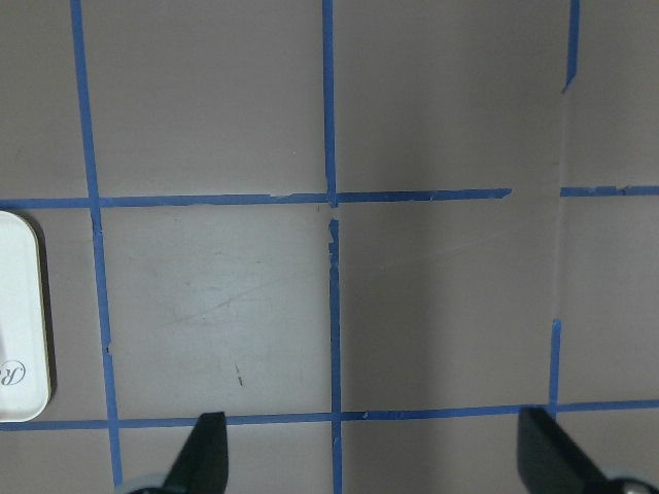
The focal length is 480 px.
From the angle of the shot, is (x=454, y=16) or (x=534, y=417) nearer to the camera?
(x=534, y=417)

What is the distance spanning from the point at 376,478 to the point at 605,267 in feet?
1.121

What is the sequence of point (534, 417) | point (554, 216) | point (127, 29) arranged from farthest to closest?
point (554, 216) > point (127, 29) > point (534, 417)

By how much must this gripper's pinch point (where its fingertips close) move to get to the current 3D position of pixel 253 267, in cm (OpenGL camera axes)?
(-9.4, 3.9, -33.8)

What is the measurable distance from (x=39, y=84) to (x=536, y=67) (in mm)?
492

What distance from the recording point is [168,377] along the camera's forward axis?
512 mm

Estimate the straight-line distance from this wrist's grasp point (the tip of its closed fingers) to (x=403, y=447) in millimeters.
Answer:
412

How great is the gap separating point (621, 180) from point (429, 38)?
0.248 metres

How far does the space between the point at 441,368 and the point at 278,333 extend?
18.1 cm

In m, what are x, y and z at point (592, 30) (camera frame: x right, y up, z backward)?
(0.260, 0.218, -0.475)

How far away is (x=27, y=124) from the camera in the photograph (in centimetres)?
47.0

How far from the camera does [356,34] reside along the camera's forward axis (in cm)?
46.8

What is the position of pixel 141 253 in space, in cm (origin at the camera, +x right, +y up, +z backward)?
(-19.6, -0.5, -49.2)

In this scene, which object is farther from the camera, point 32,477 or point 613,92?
point 32,477

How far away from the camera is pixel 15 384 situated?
504mm

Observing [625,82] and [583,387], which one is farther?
[583,387]

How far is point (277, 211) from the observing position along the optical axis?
490 millimetres

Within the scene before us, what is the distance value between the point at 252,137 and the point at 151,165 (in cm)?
10.5

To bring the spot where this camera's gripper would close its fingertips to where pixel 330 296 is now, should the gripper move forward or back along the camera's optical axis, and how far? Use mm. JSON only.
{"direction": "forward", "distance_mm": 345}

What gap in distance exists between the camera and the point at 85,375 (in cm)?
50.8

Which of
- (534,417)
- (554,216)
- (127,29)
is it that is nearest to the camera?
(534,417)

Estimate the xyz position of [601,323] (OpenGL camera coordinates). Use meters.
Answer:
(0.293, -0.081, -0.519)

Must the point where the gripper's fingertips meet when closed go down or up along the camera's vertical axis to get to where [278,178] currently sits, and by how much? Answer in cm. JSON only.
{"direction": "up", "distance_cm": 12.9}

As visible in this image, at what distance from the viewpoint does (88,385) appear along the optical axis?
1.674 feet

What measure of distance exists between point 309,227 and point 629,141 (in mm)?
343

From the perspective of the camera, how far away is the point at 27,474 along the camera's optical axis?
0.522 metres

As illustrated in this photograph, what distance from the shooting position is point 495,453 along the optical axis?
53.7 centimetres
